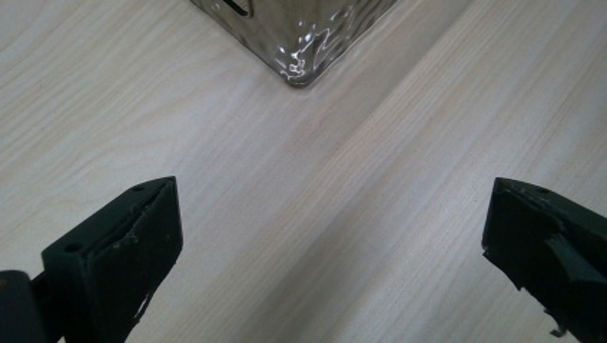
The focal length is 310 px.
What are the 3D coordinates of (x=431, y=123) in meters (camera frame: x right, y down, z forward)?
(0.074, -0.028, 0.180)

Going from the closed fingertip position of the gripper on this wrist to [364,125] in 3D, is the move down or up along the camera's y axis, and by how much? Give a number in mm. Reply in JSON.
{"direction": "up", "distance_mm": 34}

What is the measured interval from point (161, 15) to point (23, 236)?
0.148m

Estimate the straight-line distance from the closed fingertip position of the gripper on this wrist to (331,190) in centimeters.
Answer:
5.5

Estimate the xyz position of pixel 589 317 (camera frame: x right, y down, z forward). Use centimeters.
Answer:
(5.7, 2.9, 6.2)

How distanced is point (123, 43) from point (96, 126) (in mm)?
55

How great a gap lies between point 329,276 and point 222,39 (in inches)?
6.03

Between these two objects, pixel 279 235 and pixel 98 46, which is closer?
pixel 279 235

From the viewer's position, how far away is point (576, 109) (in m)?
0.186

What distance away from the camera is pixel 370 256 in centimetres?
16.0

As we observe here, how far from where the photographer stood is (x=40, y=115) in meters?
0.176

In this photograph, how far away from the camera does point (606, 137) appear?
7.15 inches

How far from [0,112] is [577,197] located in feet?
1.077

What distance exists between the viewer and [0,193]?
0.537 ft

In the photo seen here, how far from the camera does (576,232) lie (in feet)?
0.205

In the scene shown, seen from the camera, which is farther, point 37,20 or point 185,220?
point 37,20

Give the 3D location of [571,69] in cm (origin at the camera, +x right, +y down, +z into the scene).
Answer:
(16.8, -6.4, 19.3)

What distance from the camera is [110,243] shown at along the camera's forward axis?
6.2cm

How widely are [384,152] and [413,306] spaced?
8.2 cm

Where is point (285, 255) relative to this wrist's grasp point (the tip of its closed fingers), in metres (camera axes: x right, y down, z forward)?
(-0.019, 0.035, 0.046)

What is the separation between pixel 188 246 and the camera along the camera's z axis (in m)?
0.159

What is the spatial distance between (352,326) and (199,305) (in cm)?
7.6

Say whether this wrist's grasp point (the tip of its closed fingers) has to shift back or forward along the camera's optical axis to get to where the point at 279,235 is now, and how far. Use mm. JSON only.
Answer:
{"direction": "forward", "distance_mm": 48}

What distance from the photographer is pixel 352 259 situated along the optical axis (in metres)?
0.160
